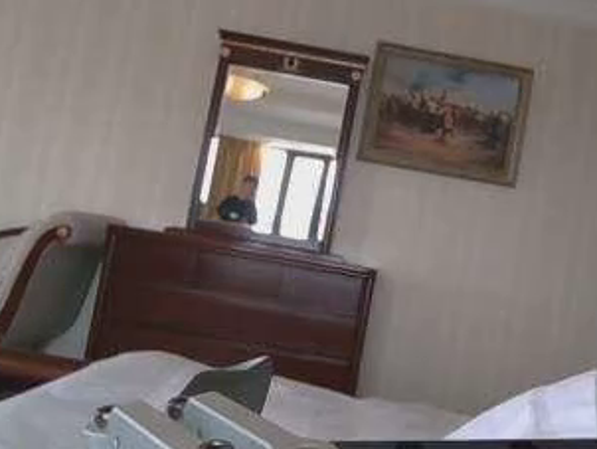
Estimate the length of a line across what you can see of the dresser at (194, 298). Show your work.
Real span ≈ 115.1 cm
Opposite edges: (100, 285), (366, 322)
Apparent span = √((366 − 100)² + (322 − 285)²) = 269 px
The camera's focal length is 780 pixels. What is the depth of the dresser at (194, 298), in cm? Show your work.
Depth = focal length × real span ÷ apparent span = 780 × 115.1 ÷ 269 = 333.7 cm
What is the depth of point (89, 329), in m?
3.320
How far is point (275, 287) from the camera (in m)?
3.378
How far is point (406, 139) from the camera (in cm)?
392.9
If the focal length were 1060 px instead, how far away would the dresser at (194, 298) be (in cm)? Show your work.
Depth = focal length × real span ÷ apparent span = 1060 × 115.1 ÷ 269 = 453.6 cm
